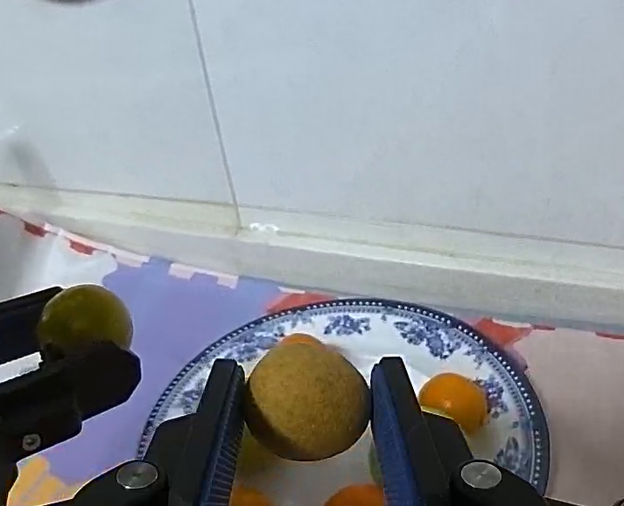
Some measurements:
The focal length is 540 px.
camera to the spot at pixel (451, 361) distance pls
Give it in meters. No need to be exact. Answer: The spot at pixel (451, 361) sits about 0.31 meters away.
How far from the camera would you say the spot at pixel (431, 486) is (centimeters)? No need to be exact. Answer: 8 centimeters or so.
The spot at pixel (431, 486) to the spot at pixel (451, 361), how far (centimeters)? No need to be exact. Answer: Straight line: 24 centimeters.
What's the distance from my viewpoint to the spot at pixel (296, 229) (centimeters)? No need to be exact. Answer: Approximately 37 centimeters.
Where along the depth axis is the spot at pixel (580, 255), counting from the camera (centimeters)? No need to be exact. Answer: Its depth is about 30 centimeters.
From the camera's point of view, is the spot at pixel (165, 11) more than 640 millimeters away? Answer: No.
